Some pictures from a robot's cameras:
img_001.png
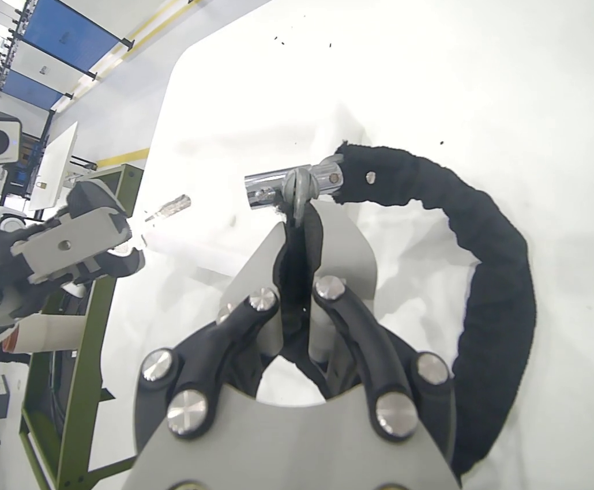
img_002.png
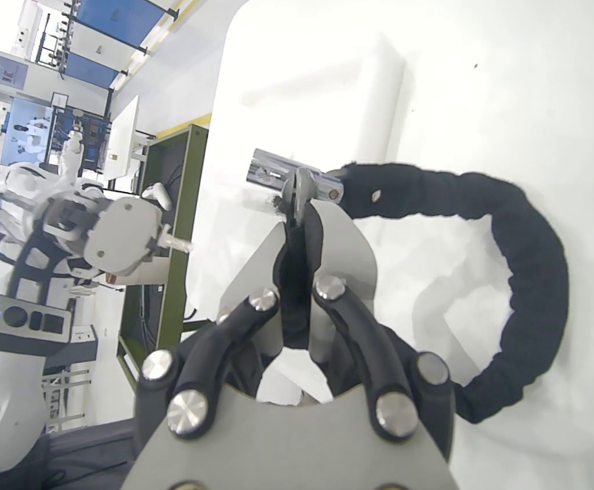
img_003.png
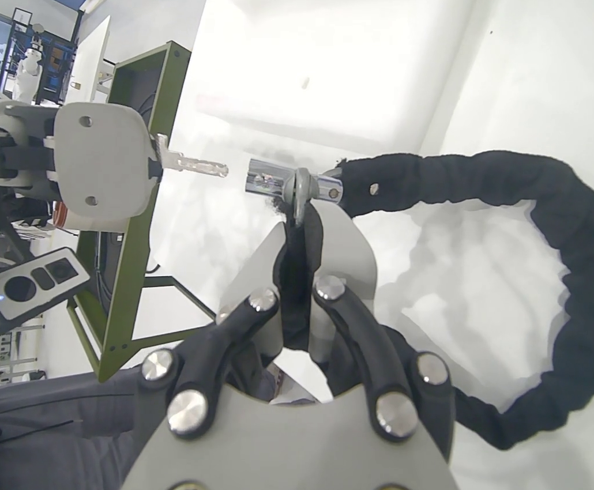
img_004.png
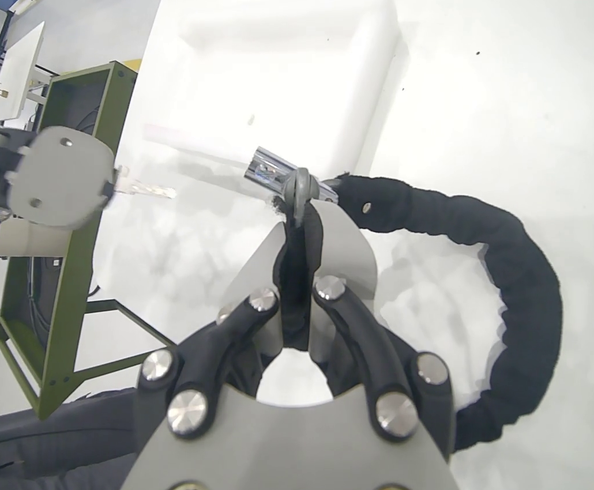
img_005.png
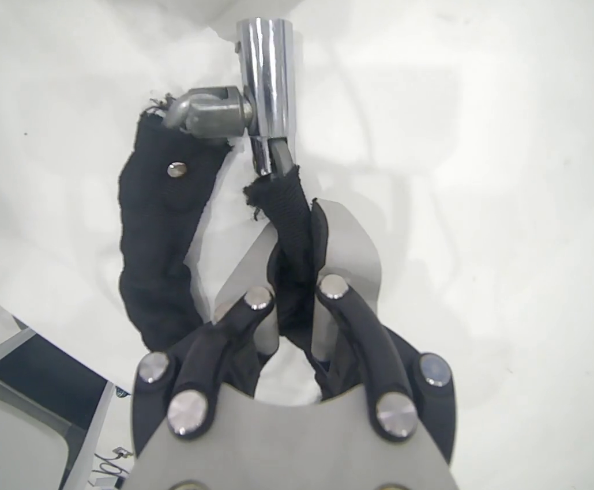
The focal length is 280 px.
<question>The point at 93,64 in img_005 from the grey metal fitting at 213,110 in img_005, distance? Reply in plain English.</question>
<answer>The straight-line distance between the point at 93,64 in img_005 and the grey metal fitting at 213,110 in img_005 is 2.4 inches.</answer>
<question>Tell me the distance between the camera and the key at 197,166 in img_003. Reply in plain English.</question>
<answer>The key at 197,166 in img_003 is at a depth of 5.8 inches.</answer>
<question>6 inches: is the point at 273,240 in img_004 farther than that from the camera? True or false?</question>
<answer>false</answer>
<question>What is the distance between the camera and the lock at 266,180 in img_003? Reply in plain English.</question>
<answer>The range from the camera to the lock at 266,180 in img_003 is 5.5 inches.</answer>
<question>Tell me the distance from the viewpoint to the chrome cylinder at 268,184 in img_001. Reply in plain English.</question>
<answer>Seen from the camera, the chrome cylinder at 268,184 in img_001 lies at a depth of 5.3 inches.</answer>
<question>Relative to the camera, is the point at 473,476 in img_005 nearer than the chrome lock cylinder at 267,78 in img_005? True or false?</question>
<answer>false</answer>
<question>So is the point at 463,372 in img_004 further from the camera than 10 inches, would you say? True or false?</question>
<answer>false</answer>
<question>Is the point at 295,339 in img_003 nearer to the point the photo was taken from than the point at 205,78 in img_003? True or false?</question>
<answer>true</answer>
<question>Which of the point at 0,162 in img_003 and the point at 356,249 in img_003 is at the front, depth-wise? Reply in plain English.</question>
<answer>Of the point at 0,162 in img_003 and the point at 356,249 in img_003, the shallower in depth is the point at 356,249 in img_003.</answer>
